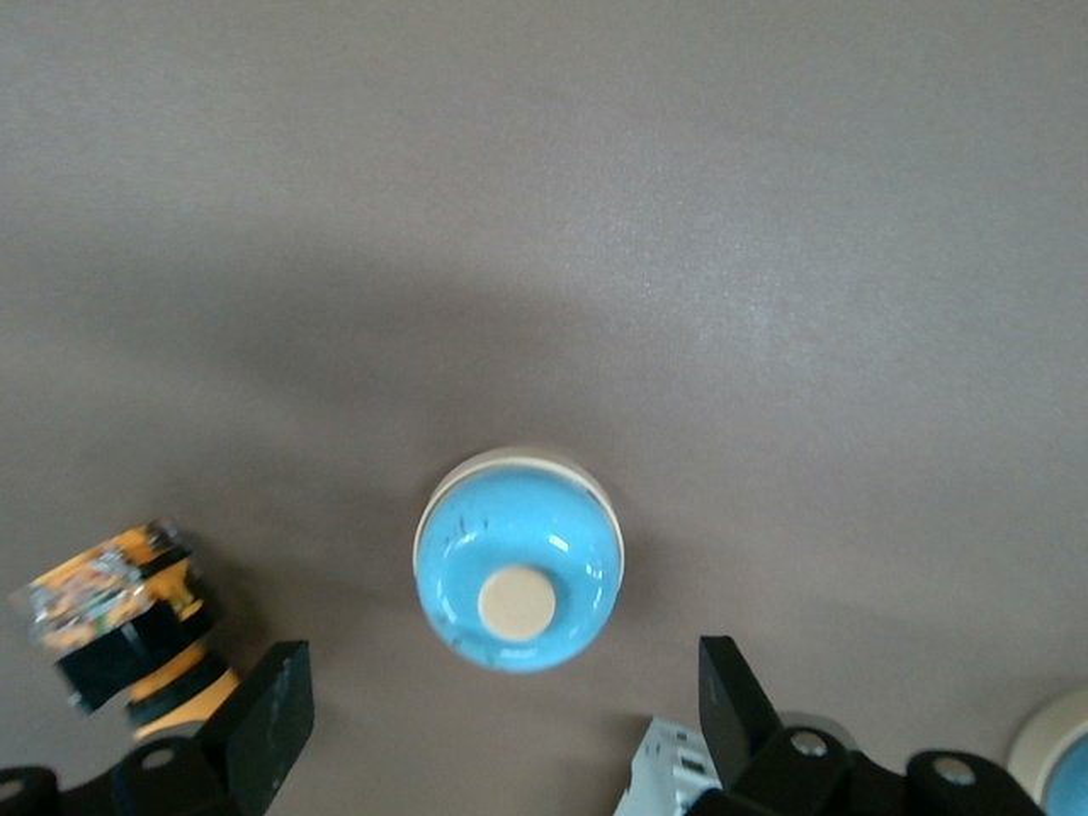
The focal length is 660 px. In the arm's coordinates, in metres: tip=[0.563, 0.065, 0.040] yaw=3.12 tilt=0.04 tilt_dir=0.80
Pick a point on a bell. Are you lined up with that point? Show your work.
Bell: at (519, 563)
Going straight down, the gripper lands at: (506, 638)
Offset right in the image ≈ 0.004 m
Offset up in the image ≈ 0.018 m
Image right, in the arm's axes = (cos(yaw), sin(yaw)) = (cos(3.12), sin(3.12)) = (-1.000, 0.022)
Image up, in the arm's axes = (-sin(yaw), cos(yaw)) = (-0.022, -1.000)
Move = offset right × image right + offset up × image up = 0.004 × (-1.000, 0.022) + 0.018 × (-0.022, -1.000) = (-0.004, -0.018) m
Goal = tip + move = (0.563, 0.065) + (-0.004, -0.018) = (0.559, 0.047) m
Length of the move = √((-0.004)² + (-0.018)²) = 0.018 m
Lined up (within 0.02 m)? 0.018 < 0.02, so yes
